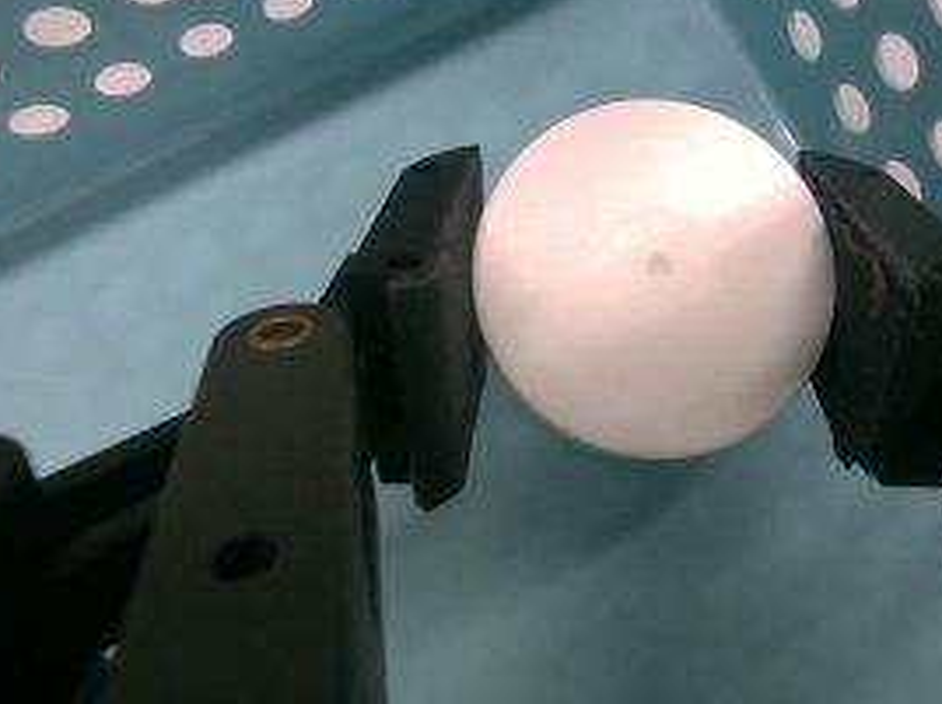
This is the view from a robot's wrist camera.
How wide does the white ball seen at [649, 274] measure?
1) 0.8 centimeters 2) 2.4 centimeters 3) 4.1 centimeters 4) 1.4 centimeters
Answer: 3
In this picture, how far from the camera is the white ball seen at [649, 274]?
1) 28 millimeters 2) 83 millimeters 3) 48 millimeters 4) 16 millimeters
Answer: 2
